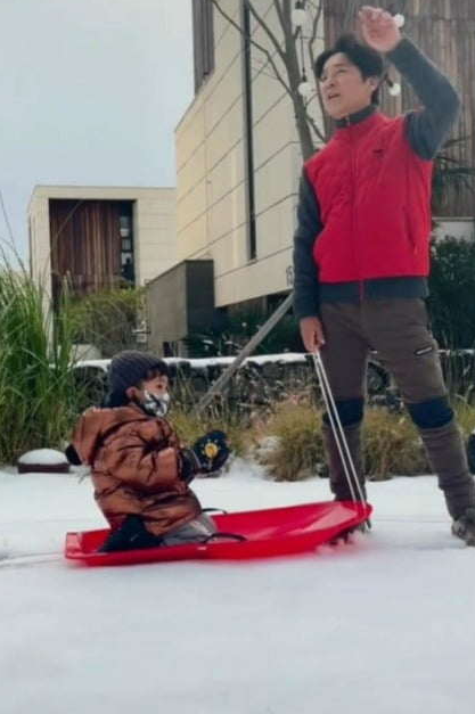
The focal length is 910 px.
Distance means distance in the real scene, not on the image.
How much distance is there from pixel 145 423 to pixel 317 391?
292cm

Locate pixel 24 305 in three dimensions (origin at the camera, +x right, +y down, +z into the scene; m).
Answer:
(-1.17, -0.28, 4.98)

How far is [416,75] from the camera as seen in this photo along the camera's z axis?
2510 mm

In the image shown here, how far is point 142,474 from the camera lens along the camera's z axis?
2.45 meters

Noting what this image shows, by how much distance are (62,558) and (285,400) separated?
2849 millimetres

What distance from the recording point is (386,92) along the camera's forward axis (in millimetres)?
9665

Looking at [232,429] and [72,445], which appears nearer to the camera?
[72,445]

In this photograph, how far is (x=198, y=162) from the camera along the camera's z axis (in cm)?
1597

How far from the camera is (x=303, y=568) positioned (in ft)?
7.57

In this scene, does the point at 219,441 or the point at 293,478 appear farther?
the point at 293,478

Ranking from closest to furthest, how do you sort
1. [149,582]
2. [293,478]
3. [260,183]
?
[149,582], [293,478], [260,183]

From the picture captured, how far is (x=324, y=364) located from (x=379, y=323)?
0.25m

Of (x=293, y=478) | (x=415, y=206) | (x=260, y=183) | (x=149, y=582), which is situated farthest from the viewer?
(x=260, y=183)

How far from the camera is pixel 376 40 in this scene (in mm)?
2473

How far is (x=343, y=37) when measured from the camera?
8.81 ft

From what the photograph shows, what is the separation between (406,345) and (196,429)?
7.93 feet

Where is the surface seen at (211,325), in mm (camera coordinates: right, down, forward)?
(-403, -489, 13935)

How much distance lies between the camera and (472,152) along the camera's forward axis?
10.7 metres

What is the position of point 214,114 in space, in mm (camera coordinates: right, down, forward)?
(-362, -3854, 14418)

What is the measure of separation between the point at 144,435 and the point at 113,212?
21.7 metres

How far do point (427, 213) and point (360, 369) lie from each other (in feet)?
1.66

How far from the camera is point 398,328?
2.60m

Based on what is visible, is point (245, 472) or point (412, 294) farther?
point (245, 472)
